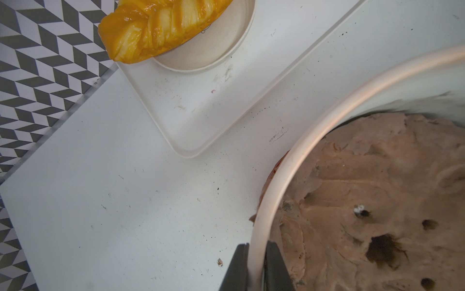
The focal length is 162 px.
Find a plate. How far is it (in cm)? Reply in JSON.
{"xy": [226, 50], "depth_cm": 23.2}
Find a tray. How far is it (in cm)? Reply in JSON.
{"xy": [201, 113], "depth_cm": 23.6}
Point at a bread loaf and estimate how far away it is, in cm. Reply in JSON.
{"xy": [156, 28], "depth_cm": 20.2}
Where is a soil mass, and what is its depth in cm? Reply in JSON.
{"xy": [377, 176], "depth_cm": 10.8}
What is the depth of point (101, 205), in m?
0.266
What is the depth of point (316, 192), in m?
0.117
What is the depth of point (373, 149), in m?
0.111
